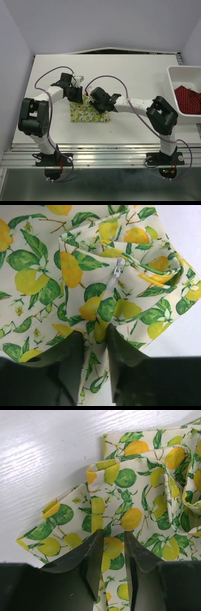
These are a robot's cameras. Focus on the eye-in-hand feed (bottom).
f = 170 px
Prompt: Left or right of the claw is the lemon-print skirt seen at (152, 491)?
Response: right

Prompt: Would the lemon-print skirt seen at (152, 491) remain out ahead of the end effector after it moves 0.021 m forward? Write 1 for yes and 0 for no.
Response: 1

